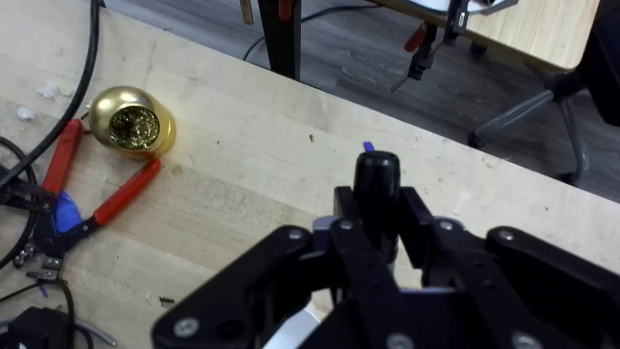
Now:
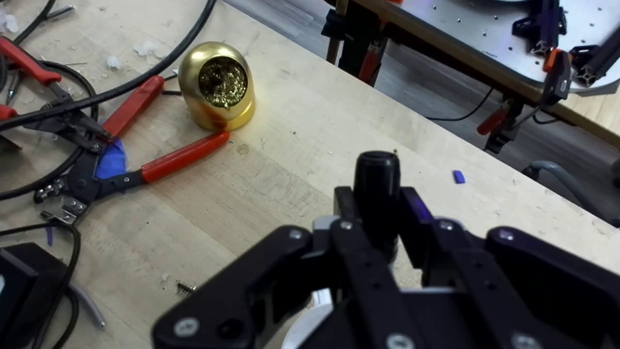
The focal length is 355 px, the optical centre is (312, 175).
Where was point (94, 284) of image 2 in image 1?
[94, 316]
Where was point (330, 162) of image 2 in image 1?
[256, 162]
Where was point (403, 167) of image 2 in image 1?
[320, 150]
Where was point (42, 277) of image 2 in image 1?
[52, 333]
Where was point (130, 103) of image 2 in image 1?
[59, 156]
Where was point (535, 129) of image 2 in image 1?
out of view
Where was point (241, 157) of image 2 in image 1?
[177, 178]
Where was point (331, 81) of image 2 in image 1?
[238, 78]
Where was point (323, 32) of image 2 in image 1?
out of view
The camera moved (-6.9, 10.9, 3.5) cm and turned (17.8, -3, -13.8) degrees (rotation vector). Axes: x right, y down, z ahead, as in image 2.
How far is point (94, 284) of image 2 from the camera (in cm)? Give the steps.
In image 1: (94, 316)
Lens distortion: small
Corrected for the turn = (94, 316) rotated by (-17.8, 3, 13.8) degrees = (41, 390)
Disparity in y = 390 - 284 = 106 px
Pixels from centre = 390 - 175 = 215 px
Depth = (focal length · move down - pixels from centre · move ahead) / disparity = (355 · 10.9 - 215 · 3.5) / 106 = (3869.5 - 752.5) / 106 = 3117 / 106 = 29.4 cm
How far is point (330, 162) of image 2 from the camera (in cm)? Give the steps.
In image 1: (256, 162)
Lens distortion: small
Corrected for the turn = (256, 162) rotated by (-17.8, 3, 13.8) degrees = (265, 262)
Disparity in y = 262 - 162 = 100 px
Pixels from centre = 262 - 175 = 87 px
Depth = (focal length · move down - pixels from centre · move ahead) / disparity = (355 · 10.9 - 87 · 3.5) / 100 = (3869.5 - 304.5) / 100 = 3565 / 100 = 35.6 cm
